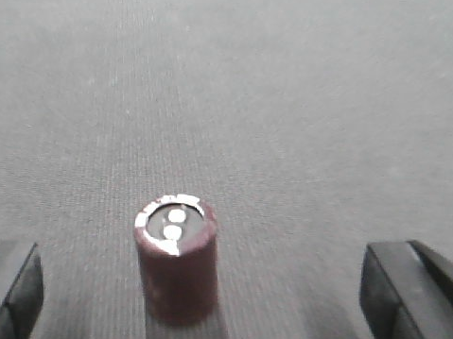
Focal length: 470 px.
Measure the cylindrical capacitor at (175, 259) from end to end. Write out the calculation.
Actual size ~ 4.0 cm
Edges: (175, 195), (175, 324)
Size in pixels = 324 - 195 = 129 px
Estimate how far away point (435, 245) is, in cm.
18.9
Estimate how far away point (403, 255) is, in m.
0.099
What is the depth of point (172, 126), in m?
0.264
